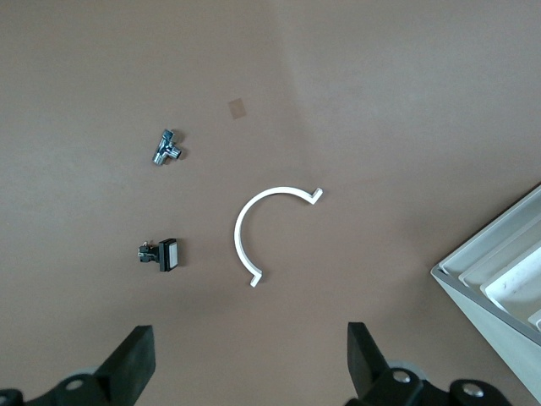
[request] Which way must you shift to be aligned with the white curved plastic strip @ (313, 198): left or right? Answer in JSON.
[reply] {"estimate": "right"}
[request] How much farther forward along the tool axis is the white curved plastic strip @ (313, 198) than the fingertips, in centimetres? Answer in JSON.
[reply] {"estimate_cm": 37.8}
